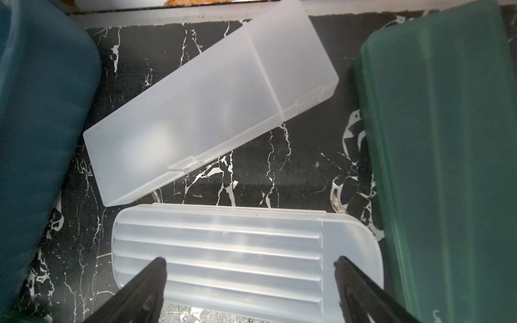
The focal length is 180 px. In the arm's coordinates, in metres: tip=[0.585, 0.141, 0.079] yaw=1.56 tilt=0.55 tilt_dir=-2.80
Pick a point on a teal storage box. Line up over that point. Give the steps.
Teal storage box: pixel (433, 67)
Spot straight below the gripper: (264, 236)
Error right in the image ≈ 0.106 m
Error up in the image ≈ 0.106 m
Image right, in the arm's axes = (cos(yaw), sin(yaw)) = (cos(1.56), sin(1.56)) = (0.011, 1.000)
Image up, in the arm's axes = (-sin(yaw), cos(yaw)) = (-1.000, 0.011)
Move = error right * image right + error up * image up = 0.106 * (0.011, 1.000) + 0.106 * (-1.000, 0.011) = (-0.105, 0.107) m
New position = tip + move = (0.585, 0.141) + (-0.105, 0.107) = (0.480, 0.248) m
Distance to move = sqrt((-0.105)^2 + 0.107^2) = 0.150 m
Lined up already (within 0.02 m)? 0.150 >= 0.02, so no
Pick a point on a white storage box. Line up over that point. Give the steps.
White storage box: pixel (135, 147)
Spot straight below the gripper: (264, 236)
Error right in the image ≈ -0.110 m
Error up in the image ≈ 0.065 m
Image right, in the arm's axes = (cos(yaw), sin(yaw)) = (cos(1.56), sin(1.56)) = (0.011, 1.000)
Image up, in the arm's axes = (-sin(yaw), cos(yaw)) = (-1.000, 0.011)
Move = error right * image right + error up * image up = -0.110 * (0.011, 1.000) + 0.065 * (-1.000, 0.011) = (-0.066, -0.109) m
New position = tip + move = (0.585, 0.141) + (-0.066, -0.109) = (0.519, 0.032) m
Distance to move = sqrt((-0.066)^2 + (-0.109)^2) = 0.127 m
Lined up already (within 0.02 m)? 0.127 >= 0.02, so no
